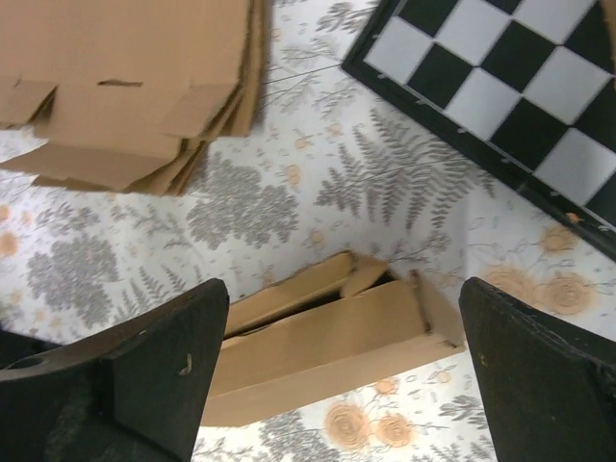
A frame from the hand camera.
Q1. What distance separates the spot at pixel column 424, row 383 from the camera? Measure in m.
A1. 0.318

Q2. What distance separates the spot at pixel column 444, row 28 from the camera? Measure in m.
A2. 0.276

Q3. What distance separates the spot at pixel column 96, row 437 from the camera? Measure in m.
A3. 0.075

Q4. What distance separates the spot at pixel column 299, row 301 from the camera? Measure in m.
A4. 0.216

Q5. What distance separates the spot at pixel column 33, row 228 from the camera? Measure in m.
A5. 0.519

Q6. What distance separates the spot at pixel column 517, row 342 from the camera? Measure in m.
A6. 0.095

